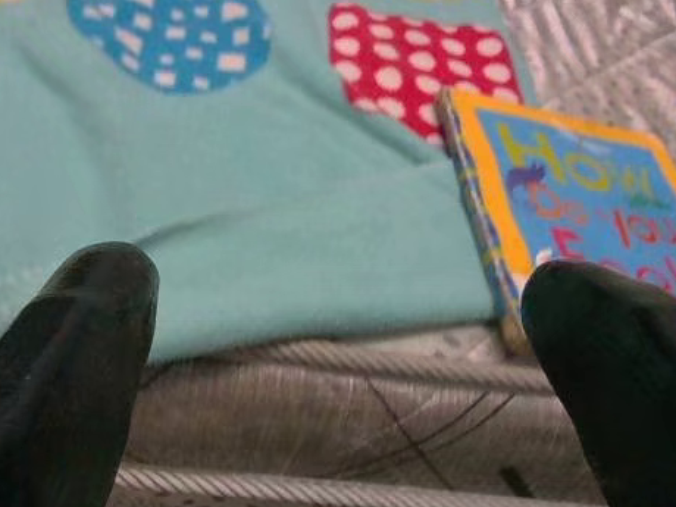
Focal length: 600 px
Query: Point (50, 421) and point (619, 268): how much farther off is the second one? Answer in cm. Leave out the unit.
Result: 25.7
Query: how far between point (50, 421) and the book located at (625, 216)
Answer in cm. Leave out the unit.
Result: 35.4
Query: What's the distance from my viewpoint to the book located at (625, 216)? Answer in cm. Leave out the unit.
Result: 35.3
Query: How far does the camera sit from point (562, 174)? Answer in cm. Leave out the unit.
Result: 36.2
Query: Farther one, point (196, 91) or point (97, 371)?
Result: point (196, 91)
Query: I'd like the distance from the camera to point (2, 190). Answer in cm. Leave out the unit.
Result: 25.4
Query: Measure point (562, 174) to point (619, 268), straight line. Answer in cm. Leave out the unit.
Result: 7.1
Query: what depth is point (591, 153) at
Answer in cm. Leave out the unit.
Result: 38.8
